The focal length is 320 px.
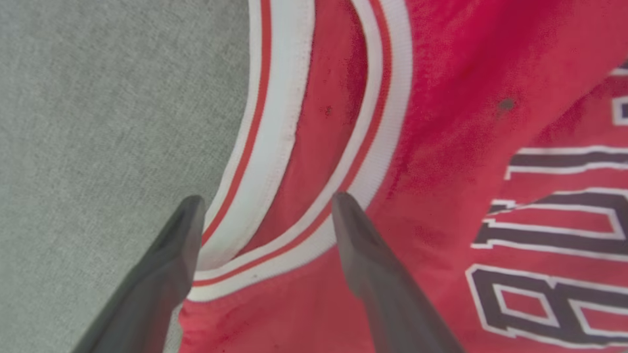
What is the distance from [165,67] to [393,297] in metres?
0.117

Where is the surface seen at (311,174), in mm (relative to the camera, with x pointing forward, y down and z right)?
(124, -1, -1)

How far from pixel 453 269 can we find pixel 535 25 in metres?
0.087

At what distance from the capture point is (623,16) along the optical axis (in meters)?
0.096

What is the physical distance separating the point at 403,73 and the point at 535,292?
102 millimetres

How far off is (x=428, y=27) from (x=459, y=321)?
0.380 ft

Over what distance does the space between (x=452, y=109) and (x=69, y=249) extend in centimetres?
19.2

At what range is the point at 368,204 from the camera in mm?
124

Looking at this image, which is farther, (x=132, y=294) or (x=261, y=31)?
(x=261, y=31)

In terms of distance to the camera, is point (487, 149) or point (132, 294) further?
point (487, 149)

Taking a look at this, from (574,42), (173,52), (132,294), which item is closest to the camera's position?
(132,294)

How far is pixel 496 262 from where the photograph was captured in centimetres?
13.4

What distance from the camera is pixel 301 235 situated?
0.129 metres

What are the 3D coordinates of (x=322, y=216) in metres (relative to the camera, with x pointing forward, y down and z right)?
(0.125, 0.016, 0.003)

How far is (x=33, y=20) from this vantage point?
0.420 feet

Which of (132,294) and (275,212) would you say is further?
(275,212)

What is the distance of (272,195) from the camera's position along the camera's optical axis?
0.130 m

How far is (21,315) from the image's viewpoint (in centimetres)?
18.0

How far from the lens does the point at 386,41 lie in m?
0.110

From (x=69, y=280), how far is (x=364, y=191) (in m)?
0.168

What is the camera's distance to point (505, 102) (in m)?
0.105

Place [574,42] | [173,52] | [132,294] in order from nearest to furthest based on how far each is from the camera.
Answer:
1. [132,294]
2. [574,42]
3. [173,52]

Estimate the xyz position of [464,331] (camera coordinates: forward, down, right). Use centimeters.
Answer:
(13.6, 6.4, 6.2)
